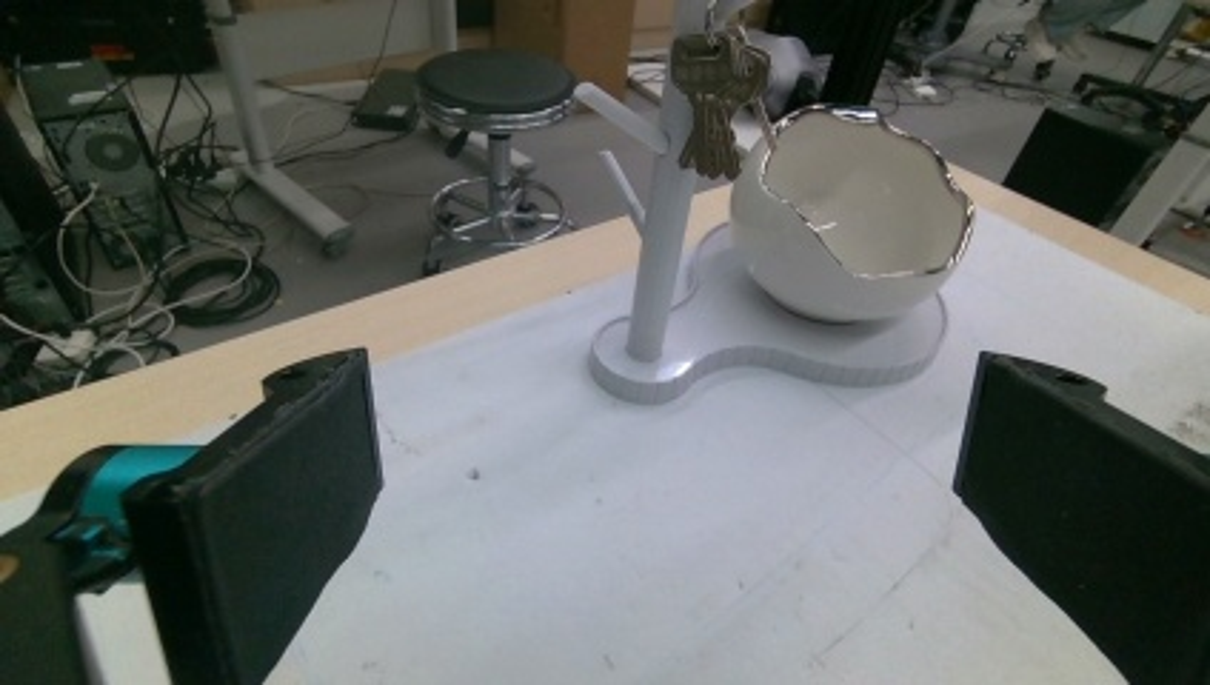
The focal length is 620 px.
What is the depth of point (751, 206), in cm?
34.6
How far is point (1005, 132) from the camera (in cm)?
248.2
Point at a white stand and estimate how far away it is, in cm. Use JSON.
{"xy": [731, 332], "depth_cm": 36.1}
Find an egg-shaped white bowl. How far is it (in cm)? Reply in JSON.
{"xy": [851, 206], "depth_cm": 40.2}
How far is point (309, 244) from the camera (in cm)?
148.8
